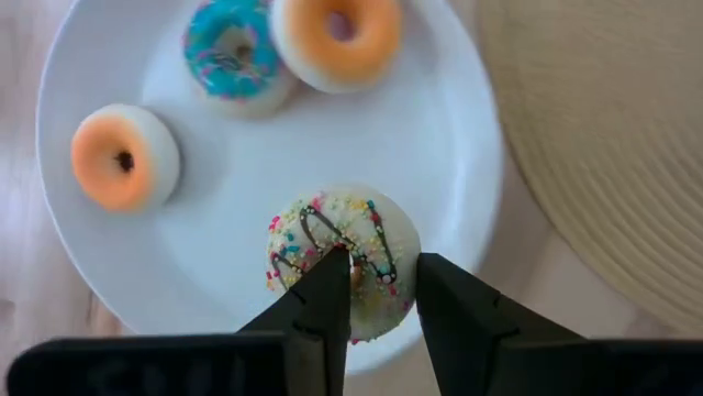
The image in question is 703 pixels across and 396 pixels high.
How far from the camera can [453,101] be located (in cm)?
14.7

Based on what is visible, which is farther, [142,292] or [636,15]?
[142,292]

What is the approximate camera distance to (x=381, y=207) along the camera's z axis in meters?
0.099

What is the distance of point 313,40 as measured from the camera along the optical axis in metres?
0.127

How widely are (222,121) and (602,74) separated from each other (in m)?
0.166

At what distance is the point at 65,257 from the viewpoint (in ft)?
0.621

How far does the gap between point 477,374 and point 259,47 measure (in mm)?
133

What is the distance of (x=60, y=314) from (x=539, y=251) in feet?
0.836

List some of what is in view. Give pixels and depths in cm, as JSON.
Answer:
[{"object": "white plate", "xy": [439, 143], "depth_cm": 15.5}]

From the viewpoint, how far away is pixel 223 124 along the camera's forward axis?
0.164 m

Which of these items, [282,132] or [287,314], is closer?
[287,314]

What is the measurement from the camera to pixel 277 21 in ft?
0.411

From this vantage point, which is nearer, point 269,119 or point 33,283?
point 269,119

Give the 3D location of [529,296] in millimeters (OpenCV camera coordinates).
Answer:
(84, 45, 169)

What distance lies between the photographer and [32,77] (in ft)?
0.562

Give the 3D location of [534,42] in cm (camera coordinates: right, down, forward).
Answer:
(7.5, -6.6, 14.7)

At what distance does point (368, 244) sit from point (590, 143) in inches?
4.70

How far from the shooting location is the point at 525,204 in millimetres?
161
